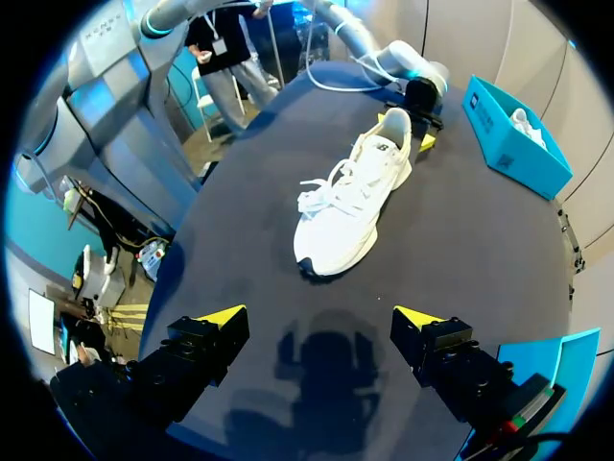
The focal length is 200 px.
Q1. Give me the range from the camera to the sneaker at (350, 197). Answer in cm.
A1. Approximately 24.5 cm.

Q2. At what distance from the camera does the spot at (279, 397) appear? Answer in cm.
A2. Approximately 21.4 cm.

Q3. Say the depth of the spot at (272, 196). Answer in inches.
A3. Approximately 14.0 in.

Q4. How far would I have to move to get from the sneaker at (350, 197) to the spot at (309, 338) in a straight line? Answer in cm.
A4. Approximately 19.5 cm.

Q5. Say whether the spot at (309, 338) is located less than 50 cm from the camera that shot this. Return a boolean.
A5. True

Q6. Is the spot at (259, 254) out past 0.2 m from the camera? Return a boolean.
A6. True

